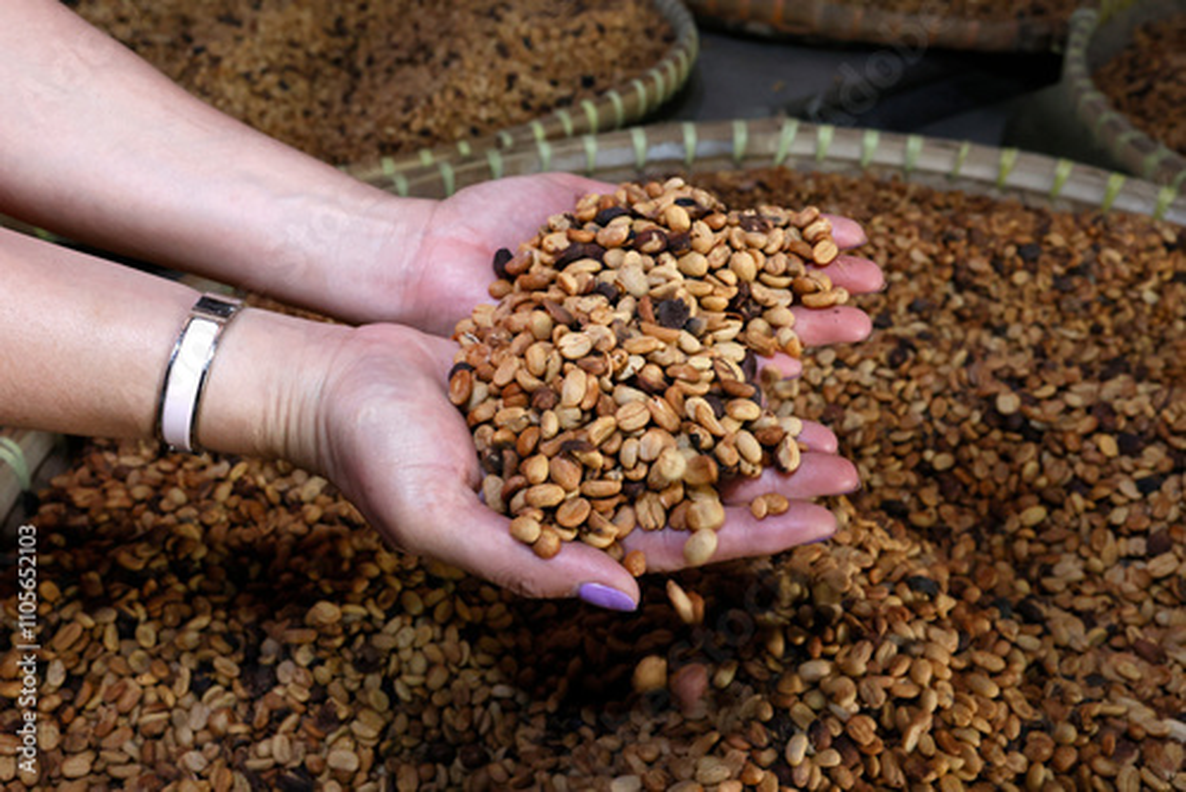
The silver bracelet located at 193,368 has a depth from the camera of 44.9 centimeters.
